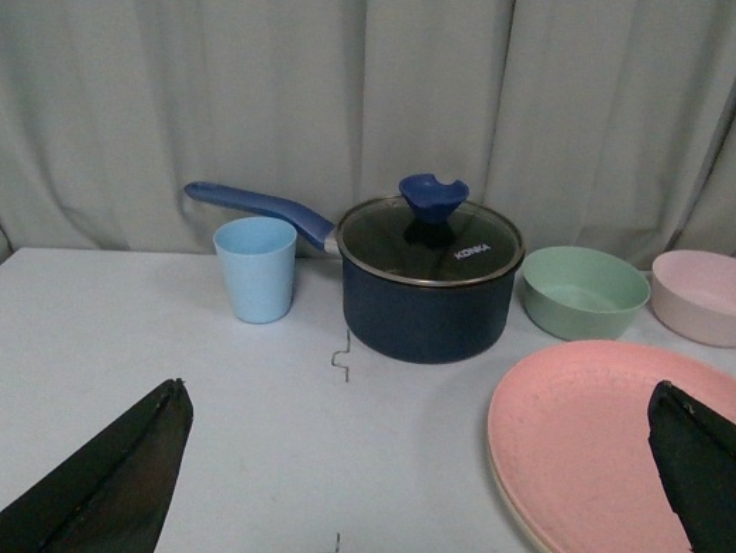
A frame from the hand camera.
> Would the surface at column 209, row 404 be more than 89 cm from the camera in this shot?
no
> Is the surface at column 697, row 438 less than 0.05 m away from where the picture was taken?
no
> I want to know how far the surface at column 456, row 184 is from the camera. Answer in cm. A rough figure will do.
The camera is 50 cm from the surface at column 456, row 184.
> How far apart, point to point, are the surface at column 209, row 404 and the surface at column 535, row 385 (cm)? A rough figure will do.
About 26 cm, straight-line.
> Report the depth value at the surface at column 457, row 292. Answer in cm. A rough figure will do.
It's about 46 cm away.
